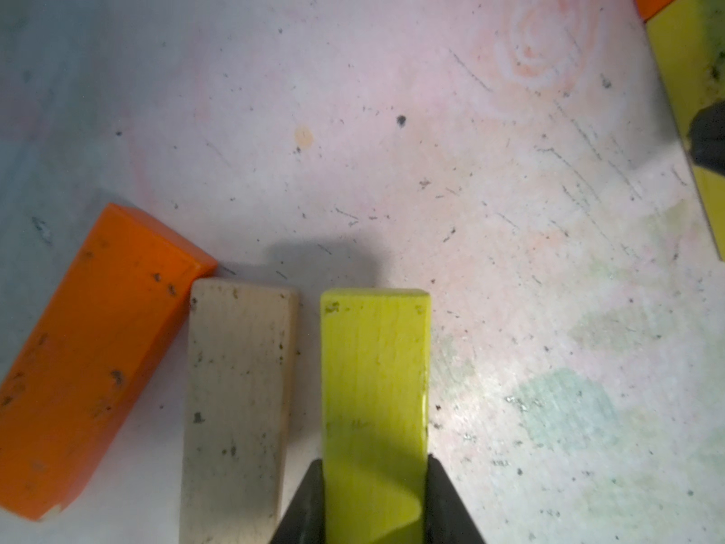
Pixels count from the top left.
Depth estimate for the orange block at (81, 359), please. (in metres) 0.086 metres
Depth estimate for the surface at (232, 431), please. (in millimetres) 89 millimetres
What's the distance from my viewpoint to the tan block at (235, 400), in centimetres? 8.9 centimetres
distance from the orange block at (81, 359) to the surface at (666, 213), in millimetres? 196 millimetres
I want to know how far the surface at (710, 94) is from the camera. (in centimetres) 9.6 centimetres
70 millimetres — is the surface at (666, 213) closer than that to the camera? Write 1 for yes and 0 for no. 0
